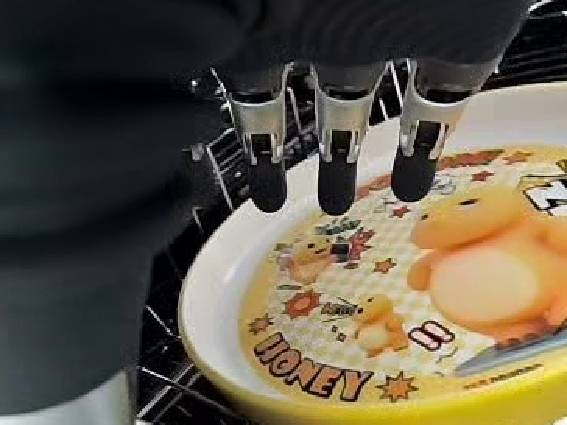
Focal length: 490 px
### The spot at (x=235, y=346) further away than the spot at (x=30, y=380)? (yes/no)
Yes

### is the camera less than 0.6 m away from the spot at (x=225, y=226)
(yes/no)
Yes

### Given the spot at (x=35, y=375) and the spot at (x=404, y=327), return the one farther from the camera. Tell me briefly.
Probably the spot at (x=404, y=327).

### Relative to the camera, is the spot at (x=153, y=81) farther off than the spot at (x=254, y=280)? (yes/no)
No

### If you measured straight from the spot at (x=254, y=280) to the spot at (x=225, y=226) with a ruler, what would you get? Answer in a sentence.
The distance is about 0.037 m.

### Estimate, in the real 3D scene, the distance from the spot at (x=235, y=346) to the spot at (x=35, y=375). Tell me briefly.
Just about 0.138 m.

